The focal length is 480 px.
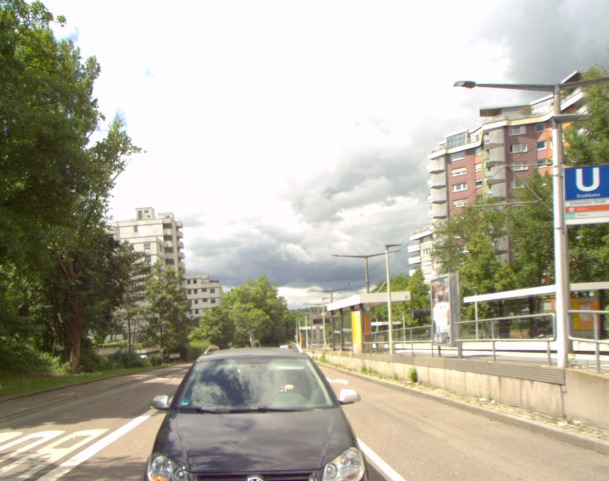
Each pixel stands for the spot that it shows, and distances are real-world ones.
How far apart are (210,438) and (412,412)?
801 centimetres

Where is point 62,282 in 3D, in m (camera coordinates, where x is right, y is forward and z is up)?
(-14.36, 26.72, -2.33)

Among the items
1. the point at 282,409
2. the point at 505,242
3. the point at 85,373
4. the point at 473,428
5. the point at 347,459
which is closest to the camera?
the point at 347,459

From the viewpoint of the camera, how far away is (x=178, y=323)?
4371 centimetres

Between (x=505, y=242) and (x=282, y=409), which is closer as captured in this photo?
(x=282, y=409)

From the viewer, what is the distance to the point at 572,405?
751 cm

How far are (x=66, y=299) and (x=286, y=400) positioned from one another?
26954 mm

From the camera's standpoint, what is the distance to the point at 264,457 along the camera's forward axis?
3.09 metres

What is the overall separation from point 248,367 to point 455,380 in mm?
8649

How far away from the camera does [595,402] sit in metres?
7.04

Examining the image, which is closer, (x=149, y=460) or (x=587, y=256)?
(x=149, y=460)

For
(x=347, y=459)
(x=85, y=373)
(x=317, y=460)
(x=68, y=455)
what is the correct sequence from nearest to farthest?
(x=317, y=460) → (x=347, y=459) → (x=68, y=455) → (x=85, y=373)

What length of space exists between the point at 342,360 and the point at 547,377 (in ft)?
67.8

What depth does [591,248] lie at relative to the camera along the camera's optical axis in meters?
46.4

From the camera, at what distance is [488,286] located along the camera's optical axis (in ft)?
178

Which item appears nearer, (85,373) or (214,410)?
(214,410)

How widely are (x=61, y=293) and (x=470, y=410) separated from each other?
23.1m

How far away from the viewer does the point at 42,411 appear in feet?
35.9

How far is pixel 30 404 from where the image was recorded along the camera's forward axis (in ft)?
40.3

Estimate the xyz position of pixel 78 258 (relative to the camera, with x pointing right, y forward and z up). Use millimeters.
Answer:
(-13264, 26797, -991)

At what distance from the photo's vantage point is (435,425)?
8.95 meters

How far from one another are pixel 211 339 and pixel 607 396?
6278 centimetres

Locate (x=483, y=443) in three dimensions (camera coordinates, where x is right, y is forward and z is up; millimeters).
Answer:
(2742, 7355, -3157)
